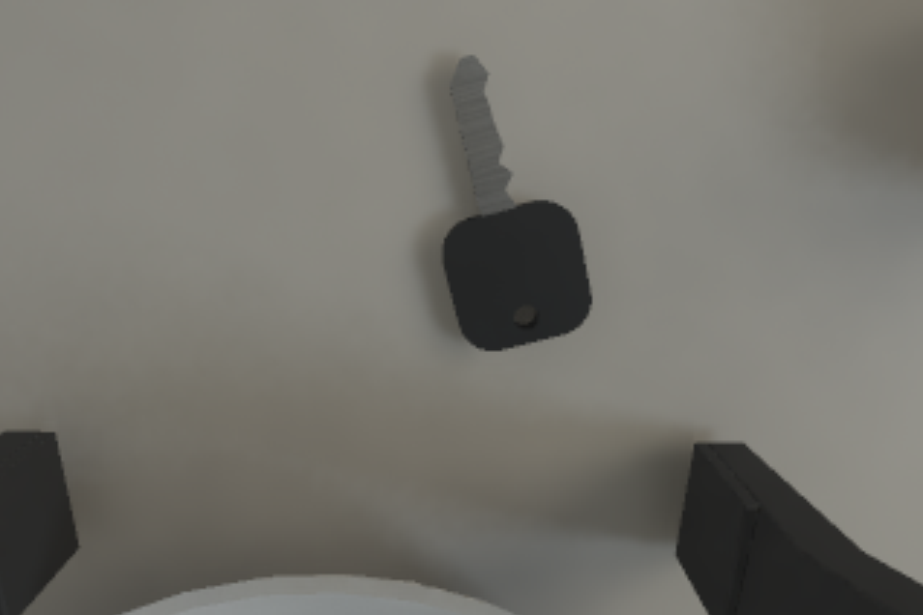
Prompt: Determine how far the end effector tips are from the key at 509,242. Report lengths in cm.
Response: That's about 5.0cm.

